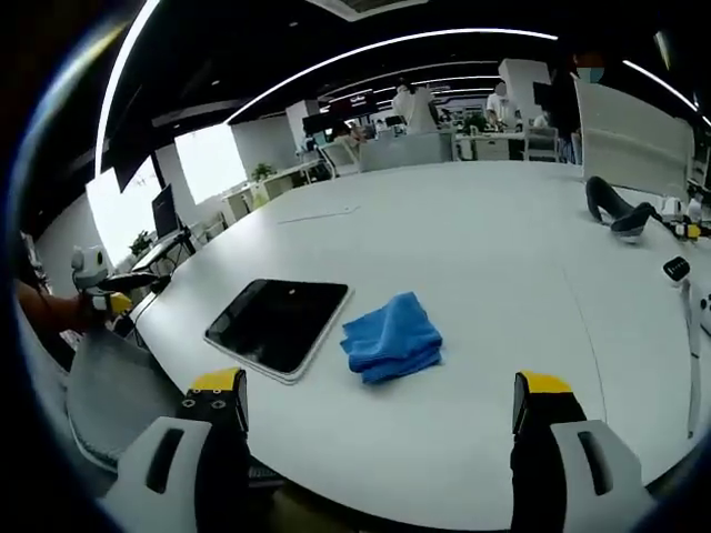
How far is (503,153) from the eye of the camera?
2170 millimetres

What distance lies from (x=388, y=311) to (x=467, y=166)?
0.912 m

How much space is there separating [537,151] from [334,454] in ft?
10.352

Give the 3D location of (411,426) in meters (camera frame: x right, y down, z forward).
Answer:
(0.035, 0.129, 0.157)

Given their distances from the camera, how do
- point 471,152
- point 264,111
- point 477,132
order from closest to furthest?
1. point 477,132
2. point 471,152
3. point 264,111

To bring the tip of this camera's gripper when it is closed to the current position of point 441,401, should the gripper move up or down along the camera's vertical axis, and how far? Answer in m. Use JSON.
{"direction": "down", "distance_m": 0.058}

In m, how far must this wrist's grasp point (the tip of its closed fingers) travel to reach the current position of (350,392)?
0.098

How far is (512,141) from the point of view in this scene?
210.3 centimetres

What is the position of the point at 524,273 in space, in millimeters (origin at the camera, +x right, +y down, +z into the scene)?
(214, 6, 269)

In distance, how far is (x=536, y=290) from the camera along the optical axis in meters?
0.238

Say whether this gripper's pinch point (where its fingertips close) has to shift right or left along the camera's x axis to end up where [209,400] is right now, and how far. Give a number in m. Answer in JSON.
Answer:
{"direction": "left", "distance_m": 0.076}

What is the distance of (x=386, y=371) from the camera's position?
19.0cm

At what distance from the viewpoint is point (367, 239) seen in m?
0.467

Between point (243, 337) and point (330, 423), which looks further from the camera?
point (243, 337)

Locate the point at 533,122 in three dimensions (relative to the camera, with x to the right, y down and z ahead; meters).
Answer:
(2.321, -2.065, 2.163)

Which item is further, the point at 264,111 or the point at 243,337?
the point at 264,111

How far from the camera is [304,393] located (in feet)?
0.674

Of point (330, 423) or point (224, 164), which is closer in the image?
point (330, 423)

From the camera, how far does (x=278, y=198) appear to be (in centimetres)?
128.7

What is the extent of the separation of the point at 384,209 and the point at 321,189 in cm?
62.5

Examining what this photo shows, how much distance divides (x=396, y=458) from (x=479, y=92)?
707.4 cm

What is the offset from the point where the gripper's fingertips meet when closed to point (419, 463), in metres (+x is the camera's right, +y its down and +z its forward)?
(0.027, 0.092, 0.000)

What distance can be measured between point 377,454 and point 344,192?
886 millimetres

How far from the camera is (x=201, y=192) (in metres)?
3.979

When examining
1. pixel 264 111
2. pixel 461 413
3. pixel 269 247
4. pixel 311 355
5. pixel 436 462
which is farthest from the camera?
pixel 264 111

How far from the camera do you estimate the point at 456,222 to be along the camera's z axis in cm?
44.4

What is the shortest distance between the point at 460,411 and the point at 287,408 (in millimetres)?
163
